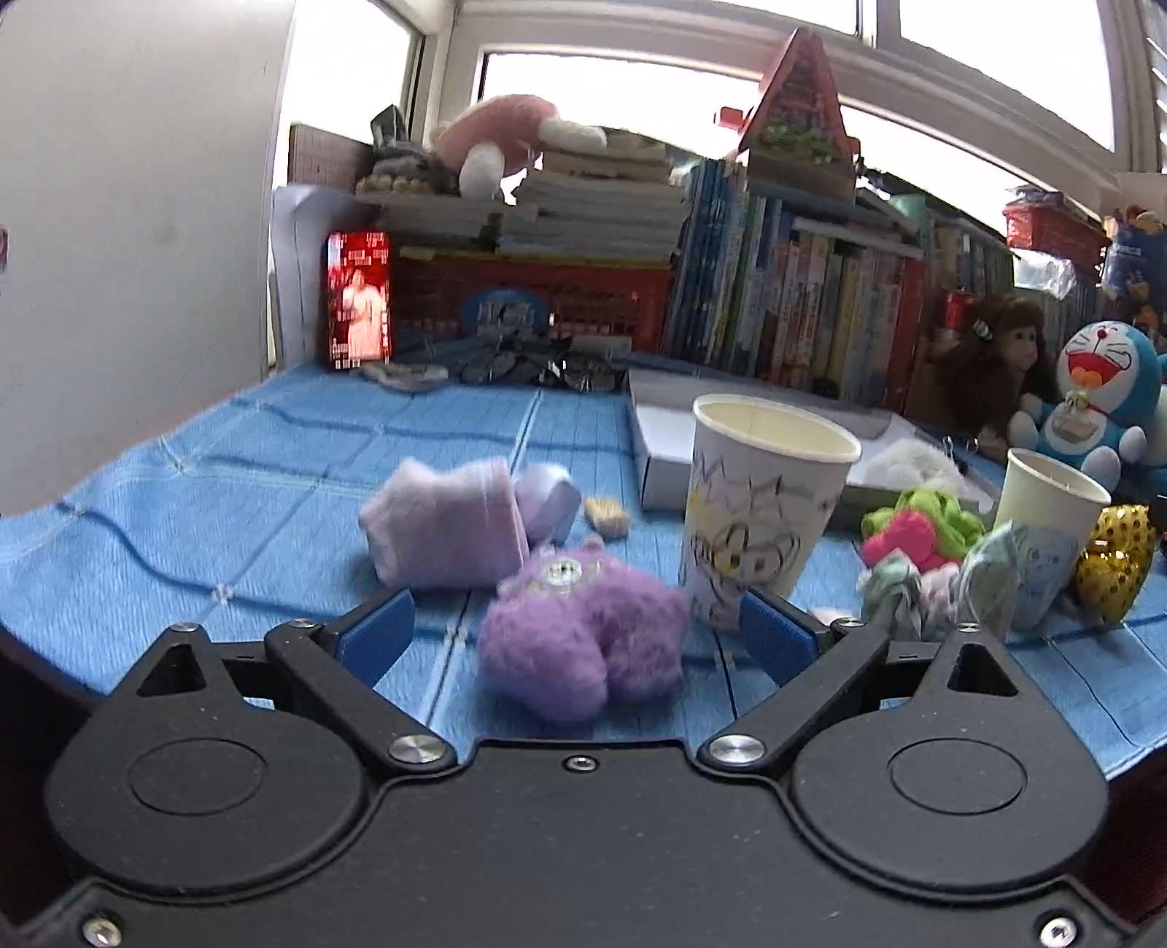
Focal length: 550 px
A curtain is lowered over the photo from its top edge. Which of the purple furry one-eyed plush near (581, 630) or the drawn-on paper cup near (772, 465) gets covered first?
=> The drawn-on paper cup
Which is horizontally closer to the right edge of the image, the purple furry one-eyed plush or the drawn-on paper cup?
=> The drawn-on paper cup
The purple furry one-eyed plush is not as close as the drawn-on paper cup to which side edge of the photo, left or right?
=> Right
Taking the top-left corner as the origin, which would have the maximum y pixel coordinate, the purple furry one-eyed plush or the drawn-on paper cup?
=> The purple furry one-eyed plush
